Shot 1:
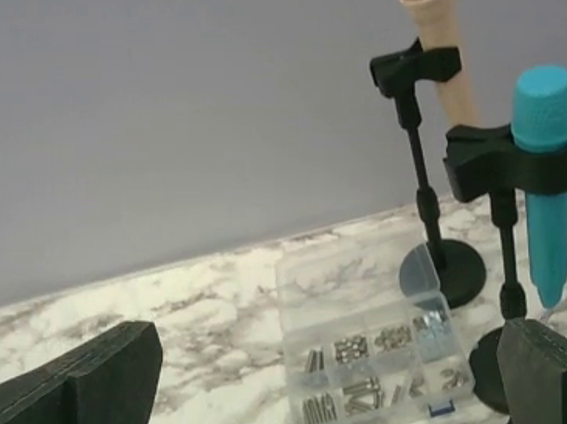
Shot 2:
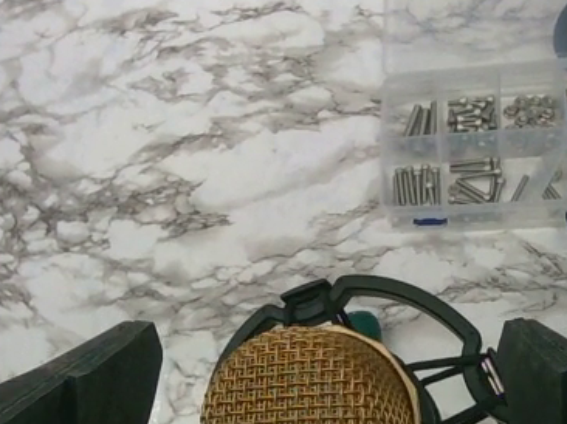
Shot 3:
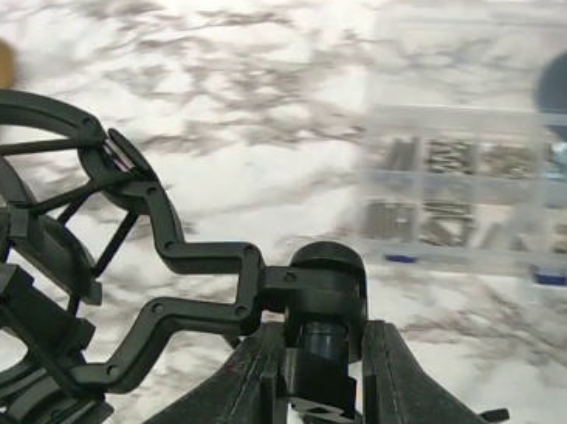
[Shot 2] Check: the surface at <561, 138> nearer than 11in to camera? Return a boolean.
False

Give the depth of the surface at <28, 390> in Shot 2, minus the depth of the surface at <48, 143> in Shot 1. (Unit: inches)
-27.5

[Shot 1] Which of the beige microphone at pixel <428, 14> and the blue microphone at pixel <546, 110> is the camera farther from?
beige microphone

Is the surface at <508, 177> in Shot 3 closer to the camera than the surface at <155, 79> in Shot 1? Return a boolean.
True

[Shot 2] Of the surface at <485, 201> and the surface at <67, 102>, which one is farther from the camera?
surface at <67, 102>

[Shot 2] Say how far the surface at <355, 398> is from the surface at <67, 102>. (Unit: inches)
25.5

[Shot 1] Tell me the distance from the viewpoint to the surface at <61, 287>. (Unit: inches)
38.4

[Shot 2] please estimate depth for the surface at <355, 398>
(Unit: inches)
4.7

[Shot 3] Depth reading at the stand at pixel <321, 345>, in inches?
5.4

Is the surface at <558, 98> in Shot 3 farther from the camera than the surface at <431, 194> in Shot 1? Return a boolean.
False

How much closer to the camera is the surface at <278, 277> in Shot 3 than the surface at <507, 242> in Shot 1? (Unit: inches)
13.6

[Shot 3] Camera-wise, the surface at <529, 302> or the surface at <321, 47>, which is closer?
surface at <529, 302>

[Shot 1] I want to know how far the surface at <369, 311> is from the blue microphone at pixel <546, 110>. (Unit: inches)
16.7

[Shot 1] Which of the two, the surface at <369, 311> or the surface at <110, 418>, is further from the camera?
surface at <369, 311>

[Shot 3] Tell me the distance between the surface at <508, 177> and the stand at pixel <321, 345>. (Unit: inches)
17.1

